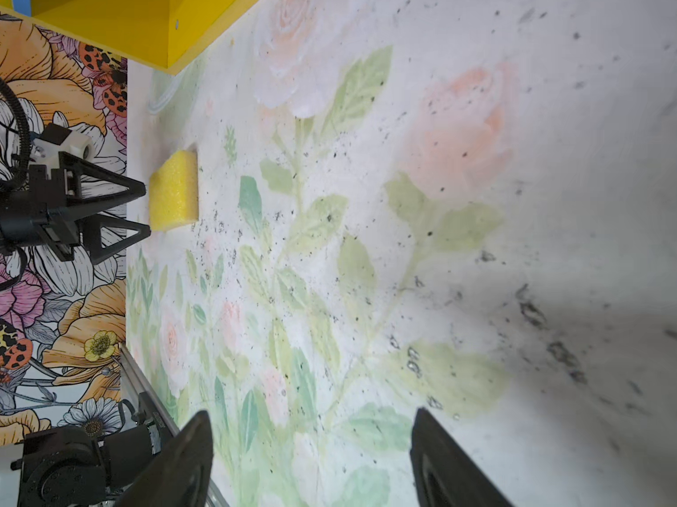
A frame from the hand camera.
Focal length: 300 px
gripper-frame offset to the yellow sponge at <172, 189>? Answer: Shift 147 millimeters to the left, 2 millimeters up and 261 millimeters forward.
